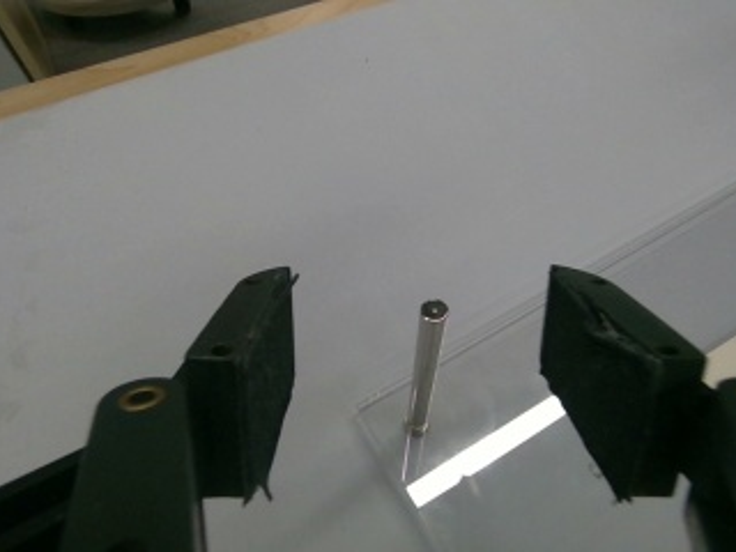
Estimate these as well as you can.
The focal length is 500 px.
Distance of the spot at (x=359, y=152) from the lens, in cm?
24.6 centimeters

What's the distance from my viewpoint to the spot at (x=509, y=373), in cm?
17.3 centimeters

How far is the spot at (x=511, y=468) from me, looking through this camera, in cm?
15.4 centimeters

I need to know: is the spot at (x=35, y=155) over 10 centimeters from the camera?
yes

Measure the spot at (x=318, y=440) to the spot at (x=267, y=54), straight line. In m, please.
0.239 meters

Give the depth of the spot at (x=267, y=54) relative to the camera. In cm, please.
30.2 centimeters

